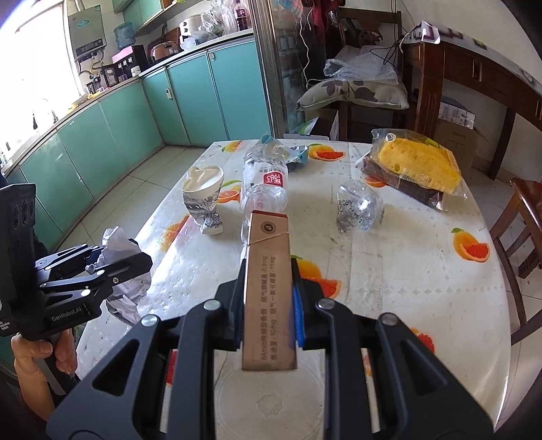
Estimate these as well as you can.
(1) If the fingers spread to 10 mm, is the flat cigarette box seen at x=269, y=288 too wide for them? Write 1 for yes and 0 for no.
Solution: 1
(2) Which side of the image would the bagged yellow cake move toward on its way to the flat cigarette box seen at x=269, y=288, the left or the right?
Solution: Left
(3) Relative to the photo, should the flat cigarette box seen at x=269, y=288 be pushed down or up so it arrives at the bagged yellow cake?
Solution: Up
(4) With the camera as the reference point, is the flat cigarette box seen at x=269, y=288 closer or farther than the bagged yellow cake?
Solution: Closer
